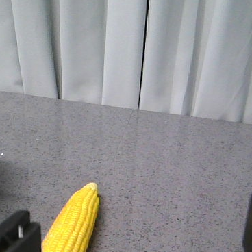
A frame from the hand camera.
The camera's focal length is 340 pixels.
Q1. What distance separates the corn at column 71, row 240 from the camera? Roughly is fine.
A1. 38 cm.

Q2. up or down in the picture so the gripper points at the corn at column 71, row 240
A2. Down.

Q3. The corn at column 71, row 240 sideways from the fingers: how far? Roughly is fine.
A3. Left: 7 cm.

